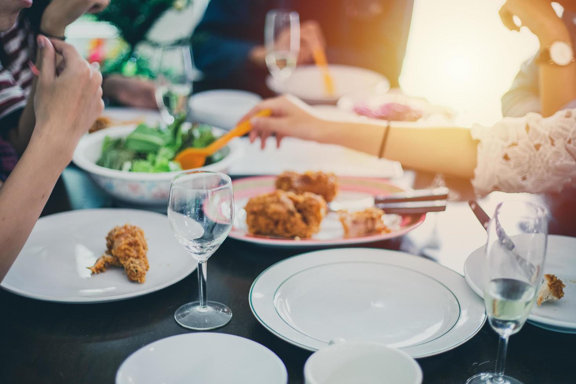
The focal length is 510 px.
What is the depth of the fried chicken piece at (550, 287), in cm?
81.9
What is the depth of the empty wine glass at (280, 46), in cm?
218.9
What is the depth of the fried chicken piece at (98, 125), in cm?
164.9
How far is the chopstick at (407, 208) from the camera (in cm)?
117.9
